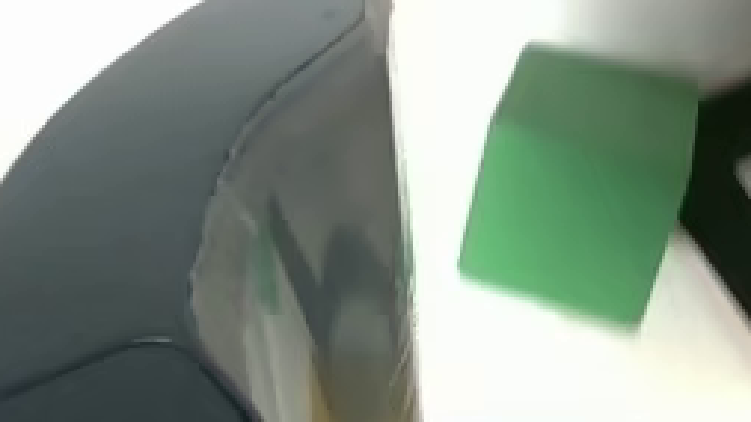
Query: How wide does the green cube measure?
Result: 1.6 in
